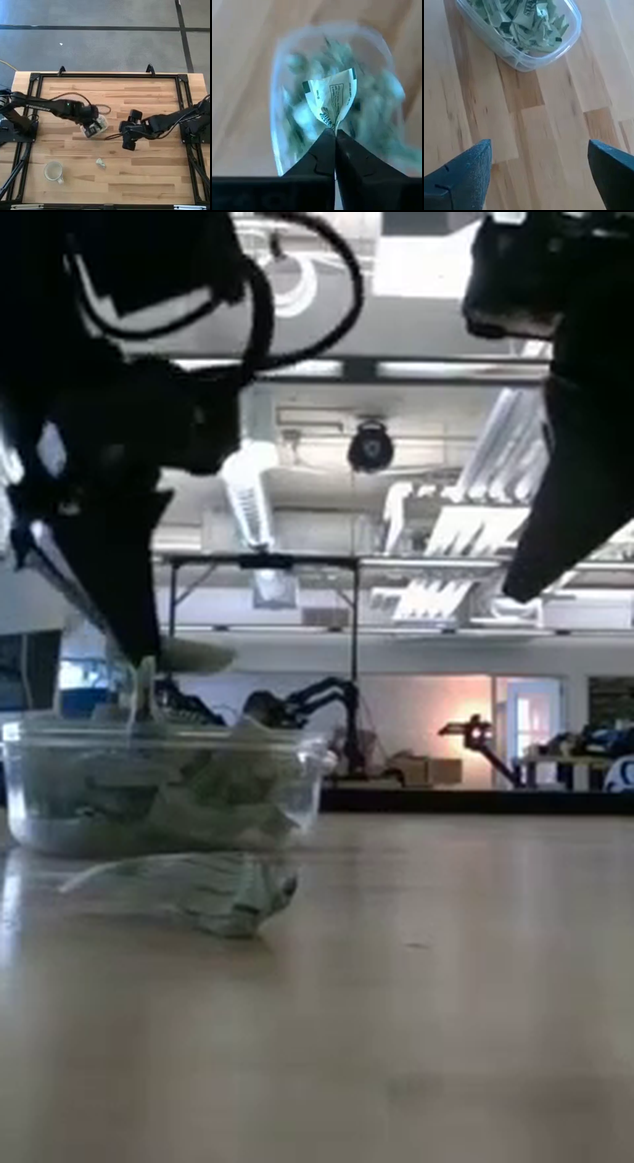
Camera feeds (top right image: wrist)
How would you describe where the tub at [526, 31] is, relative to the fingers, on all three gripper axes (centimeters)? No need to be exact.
1 centimetre left, then 6 centimetres up, then 12 centimetres forward
